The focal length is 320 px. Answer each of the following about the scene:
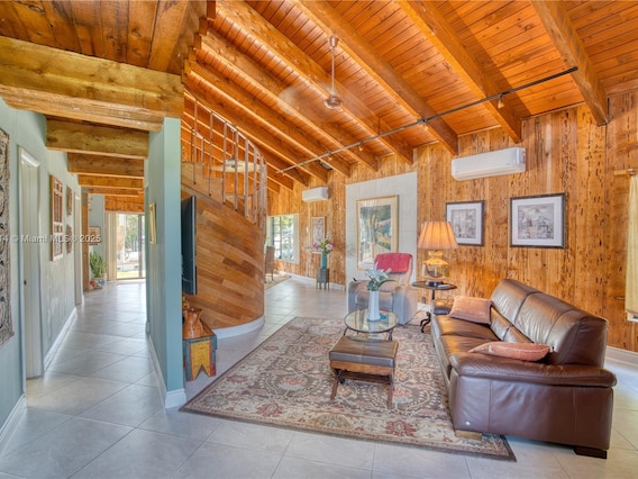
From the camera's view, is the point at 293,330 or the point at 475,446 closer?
the point at 475,446

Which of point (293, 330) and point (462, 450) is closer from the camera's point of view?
point (462, 450)

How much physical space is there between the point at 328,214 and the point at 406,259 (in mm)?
3296

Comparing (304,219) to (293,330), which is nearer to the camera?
(293,330)

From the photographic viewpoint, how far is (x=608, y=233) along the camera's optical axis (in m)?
3.69

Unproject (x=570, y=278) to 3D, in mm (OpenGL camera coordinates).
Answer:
(3118, -482, -4020)

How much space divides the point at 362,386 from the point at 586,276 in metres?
3.09

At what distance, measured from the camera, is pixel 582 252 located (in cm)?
392

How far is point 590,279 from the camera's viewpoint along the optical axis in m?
3.85

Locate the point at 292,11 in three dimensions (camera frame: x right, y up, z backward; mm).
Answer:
(-310, 2648, -3740)

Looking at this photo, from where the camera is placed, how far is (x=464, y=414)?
2.18m

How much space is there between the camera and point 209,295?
416 cm

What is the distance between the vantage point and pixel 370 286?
3403mm

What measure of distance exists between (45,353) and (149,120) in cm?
279

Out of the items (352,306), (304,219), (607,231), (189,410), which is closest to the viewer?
(189,410)

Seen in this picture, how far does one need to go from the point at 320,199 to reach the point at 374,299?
5.34 meters

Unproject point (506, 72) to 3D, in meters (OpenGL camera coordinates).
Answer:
(2.15, 1.92, -3.72)

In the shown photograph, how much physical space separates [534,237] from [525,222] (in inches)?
9.6

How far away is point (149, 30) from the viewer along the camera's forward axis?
2.07 meters

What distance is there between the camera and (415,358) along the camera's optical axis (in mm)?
3625

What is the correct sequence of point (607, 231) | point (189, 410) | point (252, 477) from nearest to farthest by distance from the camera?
point (252, 477) < point (189, 410) < point (607, 231)

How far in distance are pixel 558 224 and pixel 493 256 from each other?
97 cm

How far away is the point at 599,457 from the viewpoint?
6.73 feet
